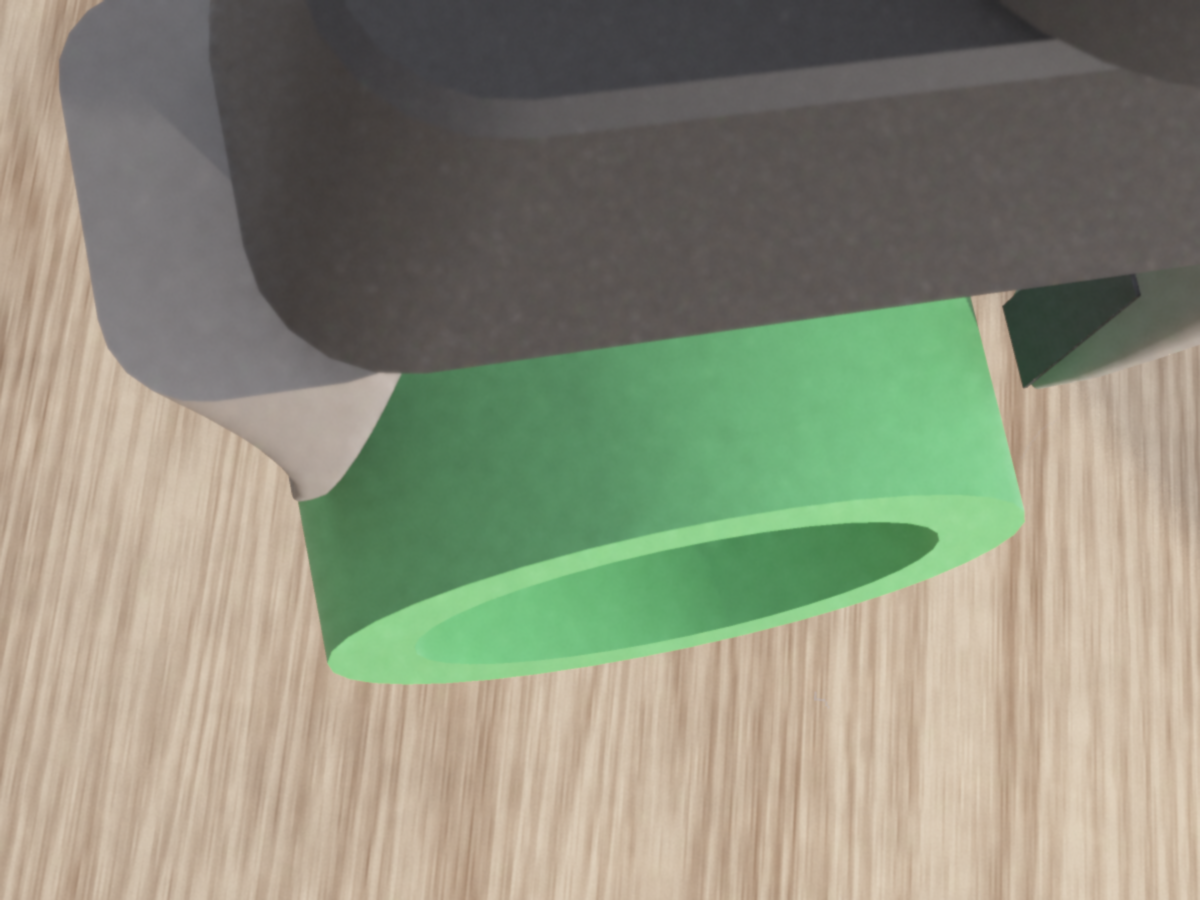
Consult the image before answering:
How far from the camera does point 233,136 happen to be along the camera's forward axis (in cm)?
21.9

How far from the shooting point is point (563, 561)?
0.316 m

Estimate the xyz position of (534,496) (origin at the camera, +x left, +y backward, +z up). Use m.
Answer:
(0.008, -0.315, -0.006)

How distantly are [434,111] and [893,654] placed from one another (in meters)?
0.556

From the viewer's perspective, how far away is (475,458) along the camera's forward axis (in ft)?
1.048

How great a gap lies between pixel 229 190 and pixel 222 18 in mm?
23

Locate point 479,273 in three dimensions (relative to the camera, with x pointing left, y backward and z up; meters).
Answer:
(0.009, -0.199, 0.014)

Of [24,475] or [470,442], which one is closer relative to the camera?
[470,442]

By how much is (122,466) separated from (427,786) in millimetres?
126

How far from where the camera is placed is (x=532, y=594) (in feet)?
1.288

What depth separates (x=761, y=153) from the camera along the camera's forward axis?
0.186m

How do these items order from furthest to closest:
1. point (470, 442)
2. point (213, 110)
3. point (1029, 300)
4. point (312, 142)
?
point (1029, 300)
point (470, 442)
point (213, 110)
point (312, 142)

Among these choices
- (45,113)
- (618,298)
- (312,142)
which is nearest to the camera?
(312,142)

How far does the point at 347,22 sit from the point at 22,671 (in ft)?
1.772

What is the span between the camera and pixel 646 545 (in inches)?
12.49

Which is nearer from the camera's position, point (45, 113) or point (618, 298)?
point (618, 298)

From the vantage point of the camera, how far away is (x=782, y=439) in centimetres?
31.5

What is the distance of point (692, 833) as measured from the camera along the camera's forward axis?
27.00 inches

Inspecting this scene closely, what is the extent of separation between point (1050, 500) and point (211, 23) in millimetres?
542

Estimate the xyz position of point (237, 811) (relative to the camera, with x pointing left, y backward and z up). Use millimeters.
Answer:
(97, -675, -97)

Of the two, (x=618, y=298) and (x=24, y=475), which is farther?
(x=24, y=475)

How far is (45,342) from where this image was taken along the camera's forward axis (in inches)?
28.56

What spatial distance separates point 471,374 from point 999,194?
0.124 m
